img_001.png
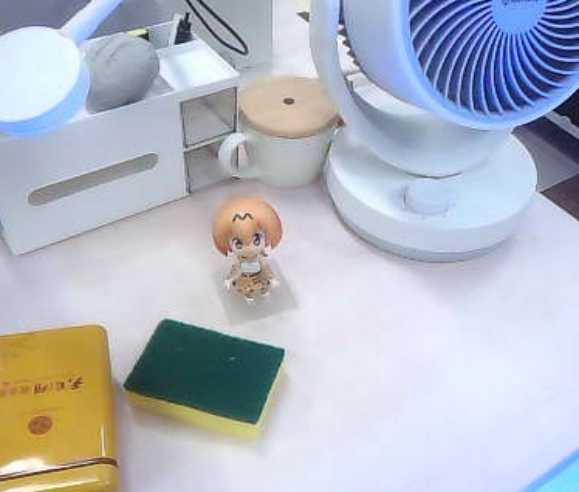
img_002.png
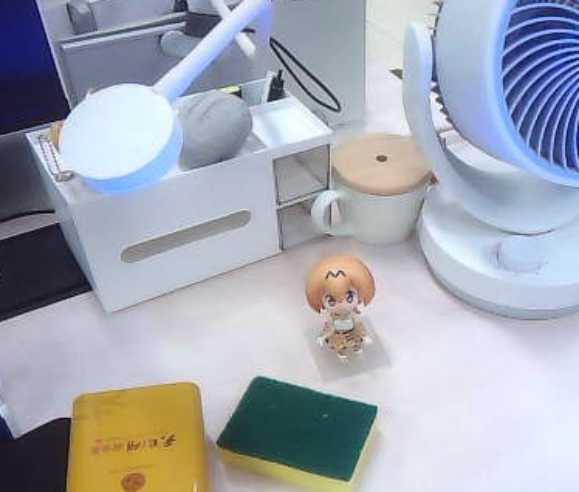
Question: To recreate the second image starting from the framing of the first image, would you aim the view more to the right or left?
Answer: left

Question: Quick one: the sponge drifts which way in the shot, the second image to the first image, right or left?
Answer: left

